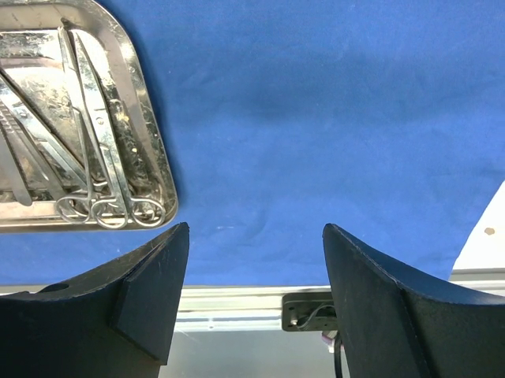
Where does the cloth at [316, 118] sit laterally compared with the fingertips? In centimeters, please. Digits only. Positive means left. -> -3.6
Where does the tray at [162, 181] sit laterally compared with the fingertips? In centimeters, please. Digits only. Positive means left. -> 6.7
How far in front of the end effector tip, along its axis, is the cloth at [316, 118]? In centimeters, please. Digits only. -> 7.6
Estimate how much forward motion is left before the fingertips draw level with the tray at [162, 181]. In centimeters, please. Digits only. -> 6.5
